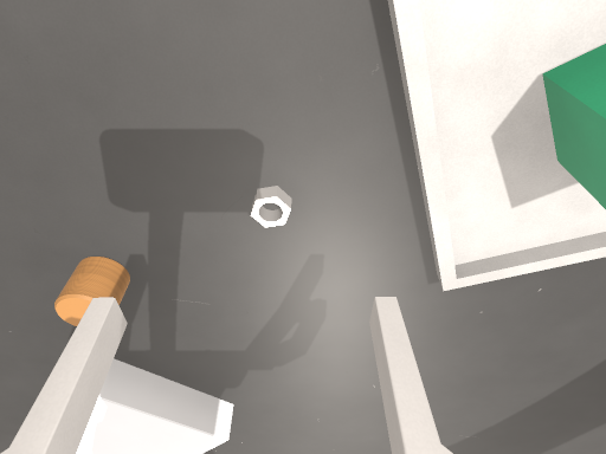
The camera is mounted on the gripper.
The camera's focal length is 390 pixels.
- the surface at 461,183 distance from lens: 16.7 cm
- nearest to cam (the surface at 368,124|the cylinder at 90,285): the surface at 368,124
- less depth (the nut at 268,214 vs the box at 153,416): the nut
